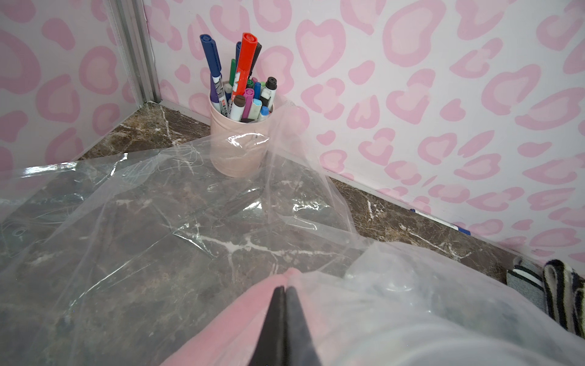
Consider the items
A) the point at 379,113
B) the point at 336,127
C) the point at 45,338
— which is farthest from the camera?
the point at 336,127

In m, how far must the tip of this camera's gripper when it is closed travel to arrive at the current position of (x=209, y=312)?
0.201

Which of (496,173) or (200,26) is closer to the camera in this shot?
(200,26)

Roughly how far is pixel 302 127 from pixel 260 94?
0.458 ft

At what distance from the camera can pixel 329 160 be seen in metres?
0.446

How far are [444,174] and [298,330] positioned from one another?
18.01 inches

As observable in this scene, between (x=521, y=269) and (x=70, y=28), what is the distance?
0.843 m

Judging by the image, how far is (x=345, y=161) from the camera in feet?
1.434

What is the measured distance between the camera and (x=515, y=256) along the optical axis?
45.0cm

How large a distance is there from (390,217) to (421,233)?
2.79 inches

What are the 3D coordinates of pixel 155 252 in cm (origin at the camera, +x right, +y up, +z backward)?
(-16.9, -8.5, -26.5)

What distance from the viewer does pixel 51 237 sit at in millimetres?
243

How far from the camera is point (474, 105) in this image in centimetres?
31.0

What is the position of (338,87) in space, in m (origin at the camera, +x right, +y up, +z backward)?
(0.088, 0.147, -0.340)

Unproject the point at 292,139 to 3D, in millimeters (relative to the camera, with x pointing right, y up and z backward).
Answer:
(12, 84, -425)

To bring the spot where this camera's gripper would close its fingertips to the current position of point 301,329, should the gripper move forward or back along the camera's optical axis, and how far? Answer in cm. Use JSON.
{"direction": "back", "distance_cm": 2.7}

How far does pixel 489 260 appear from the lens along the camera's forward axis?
427mm

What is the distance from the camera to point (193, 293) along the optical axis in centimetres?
25.2

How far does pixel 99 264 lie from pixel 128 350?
9.7 cm

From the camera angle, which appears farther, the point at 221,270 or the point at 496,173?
the point at 496,173

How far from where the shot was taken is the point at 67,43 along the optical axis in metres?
0.278

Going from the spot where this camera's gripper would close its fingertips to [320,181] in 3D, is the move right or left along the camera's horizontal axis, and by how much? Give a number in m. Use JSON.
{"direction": "right", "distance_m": 0.069}

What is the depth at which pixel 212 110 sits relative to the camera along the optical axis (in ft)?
0.923

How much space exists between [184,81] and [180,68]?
0.078 ft

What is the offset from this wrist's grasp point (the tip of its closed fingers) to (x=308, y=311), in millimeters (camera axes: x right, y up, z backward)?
(24, -77, -120)

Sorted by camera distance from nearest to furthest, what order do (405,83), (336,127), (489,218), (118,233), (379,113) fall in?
(118,233)
(405,83)
(379,113)
(336,127)
(489,218)

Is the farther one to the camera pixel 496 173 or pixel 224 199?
pixel 496 173
